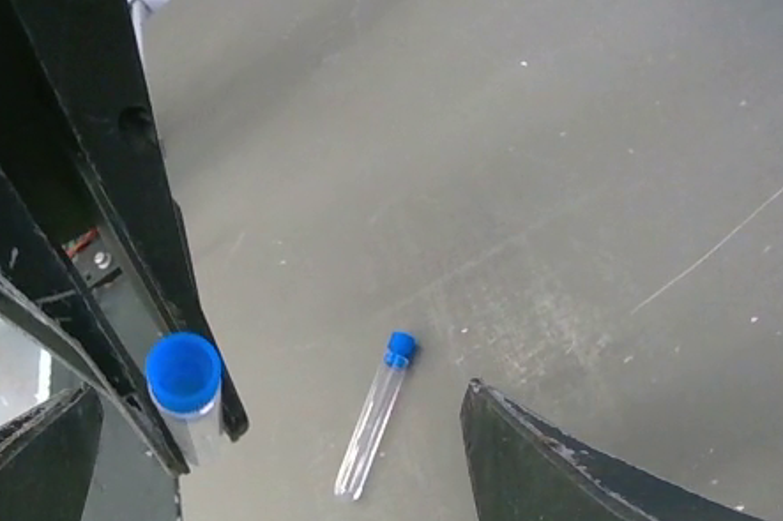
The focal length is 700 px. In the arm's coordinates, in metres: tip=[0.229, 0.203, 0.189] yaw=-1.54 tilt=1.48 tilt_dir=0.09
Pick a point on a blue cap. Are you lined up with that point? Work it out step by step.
Blue cap: pixel (182, 364)
Where the gripper would land if lowered straight down: (281, 403)
Error right in the image ≈ 0.004 m
Error up in the image ≈ -0.008 m (as if seen from straight overhead; perspective puts the point's pixel above the landing spot)
Image right, in the arm's axes = (cos(yaw), sin(yaw)) = (cos(-1.54), sin(-1.54)) = (0.031, -1.000)
Image up, in the arm's axes = (-sin(yaw), cos(yaw)) = (1.000, 0.031)
Move = error right × image right + error up × image up = 0.004 × (0.031, -1.000) + (-0.008) × (1.000, 0.031) = (-0.008, -0.004) m
New position = tip + move = (0.229, 0.203) + (-0.008, -0.004) = (0.221, 0.199) m
Length of the move = √((-0.008)² + (-0.004)²) = 0.009 m
Lined up (within 0.02 m)? 0.009 < 0.02, so yes
